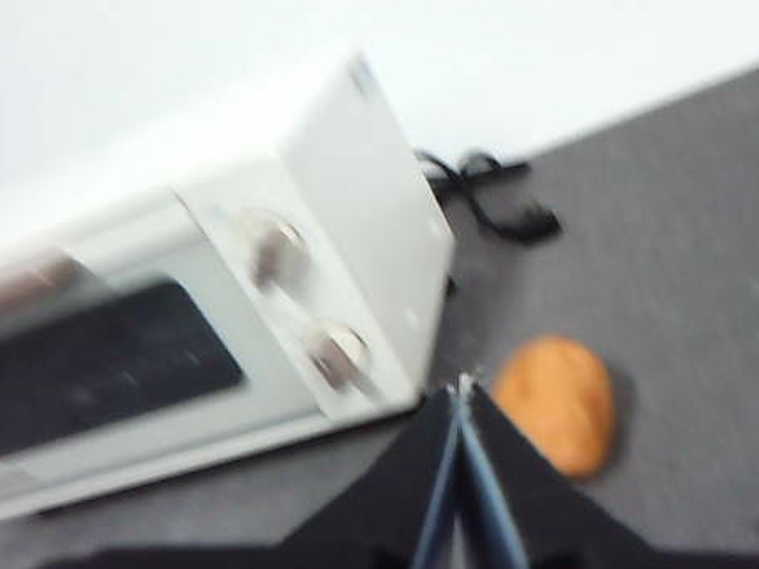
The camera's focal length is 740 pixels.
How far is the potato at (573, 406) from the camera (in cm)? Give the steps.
Real size ~ 7.6 cm
Edges: (516, 349), (618, 450)
Size in pixels = sqrt((618 - 516)**2 + (450 - 349)**2) = 144 px
Depth = focal length * real size / size in pixels = 740 * 7.6 / 144 = 39.1 cm
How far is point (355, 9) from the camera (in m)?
0.740
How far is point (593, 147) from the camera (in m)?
0.750
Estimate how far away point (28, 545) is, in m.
0.542
